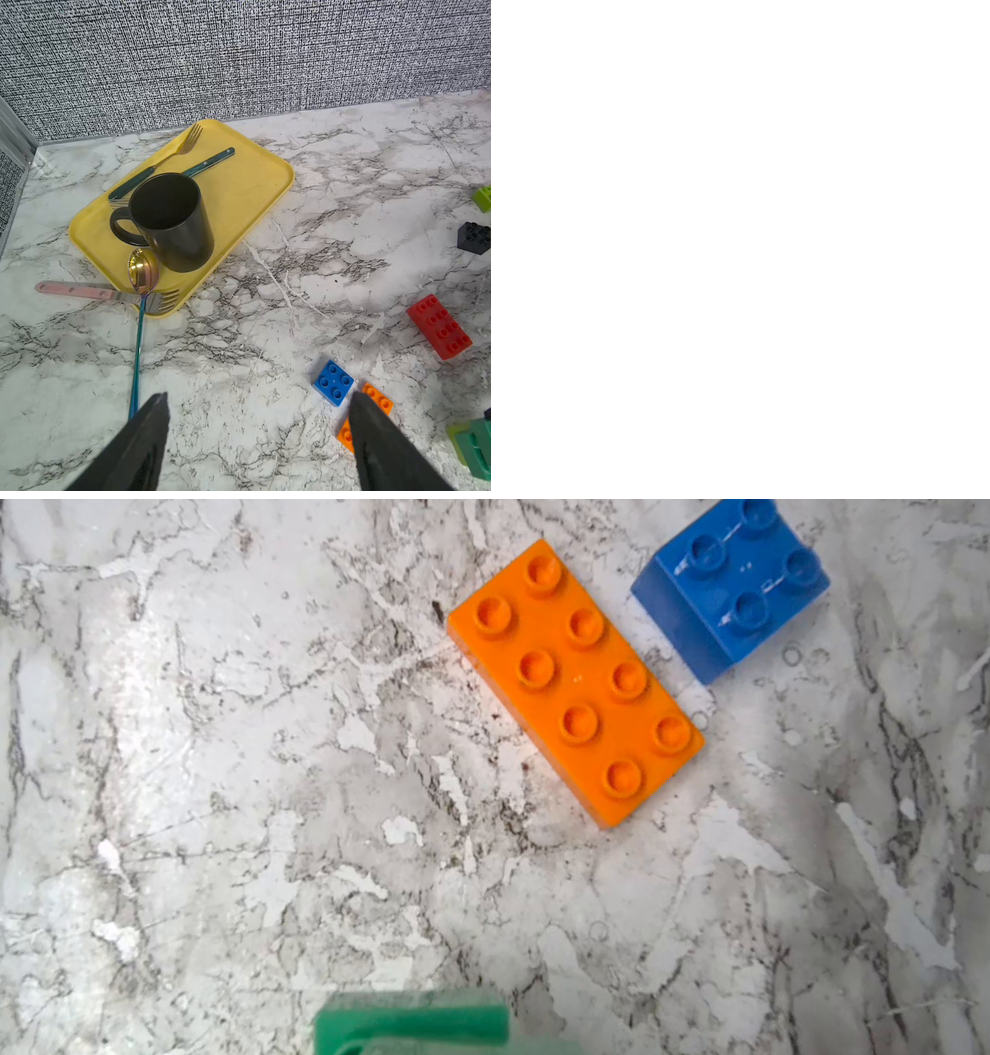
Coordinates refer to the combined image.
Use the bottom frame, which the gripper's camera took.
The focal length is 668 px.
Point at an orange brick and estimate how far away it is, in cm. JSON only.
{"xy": [574, 680], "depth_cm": 16.5}
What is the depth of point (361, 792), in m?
0.168
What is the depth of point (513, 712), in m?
0.167
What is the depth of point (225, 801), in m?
0.166
